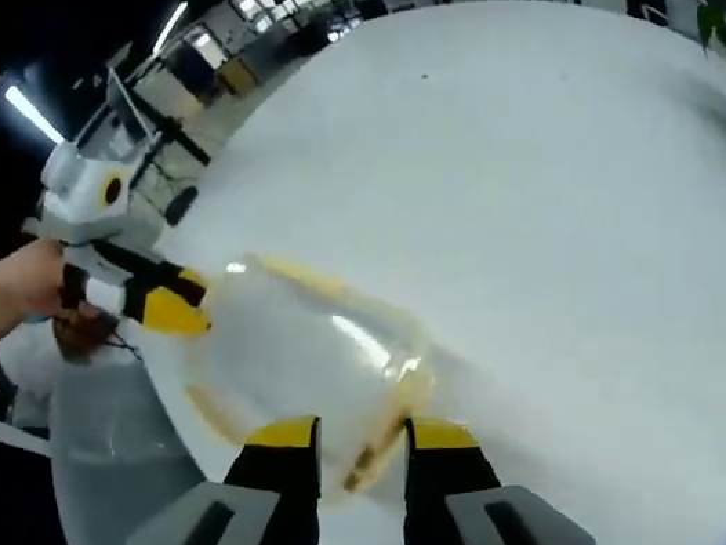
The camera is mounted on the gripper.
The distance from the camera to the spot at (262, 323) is 10.8in.
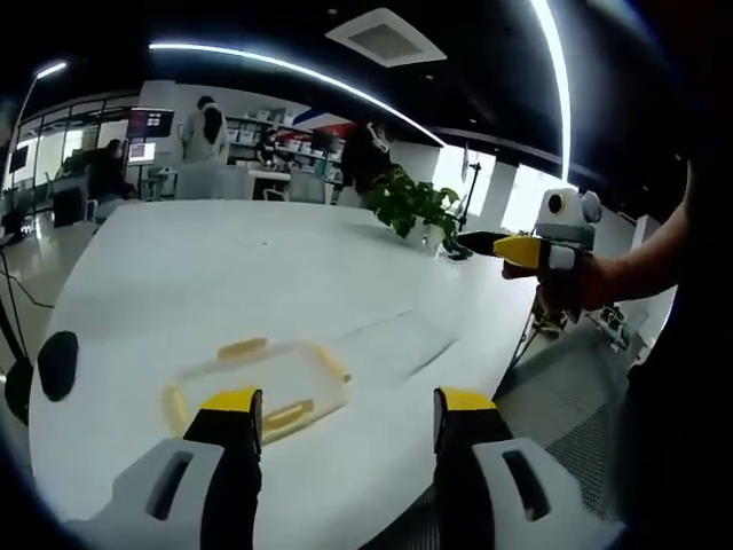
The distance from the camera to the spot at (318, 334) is 13.1in.
